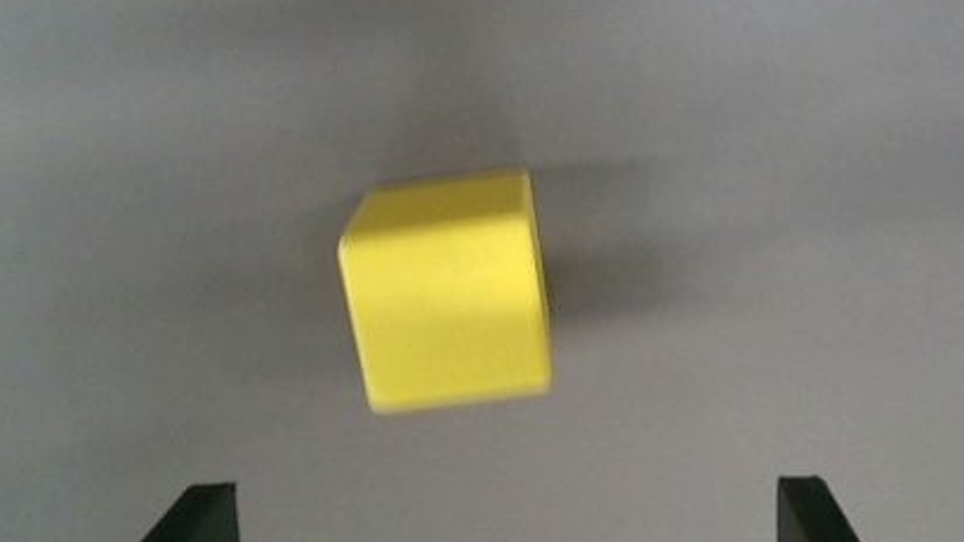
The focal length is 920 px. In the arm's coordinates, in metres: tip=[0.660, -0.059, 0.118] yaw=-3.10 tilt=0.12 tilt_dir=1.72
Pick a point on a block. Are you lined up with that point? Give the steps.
Block: at (449, 288)
Going straight down, the gripper lands at: (521, 325)
Offset right in the picture ≈ -0.019 m
Offset up in the picture ≈ 0.010 m
Picture right, in the arm's axes = (cos(yaw), sin(yaw)) = (cos(-3.10), sin(-3.10)) = (-0.999, -0.042)
Picture up, in the arm's axes = (-sin(yaw), cos(yaw)) = (0.042, -0.999)
Move = offset right * picture right + offset up * picture up = -0.019 * (-0.999, -0.042) + 0.010 * (0.042, -0.999) = (0.019, -0.009) m
Target = tip + move = (0.660, -0.059) + (0.019, -0.009) = (0.679, -0.068) m
Length of the move = sqrt(0.019^2 + (-0.009)^2) = 0.021 m
Lined up (within 0.02 m)? 0.021 >= 0.02, so no
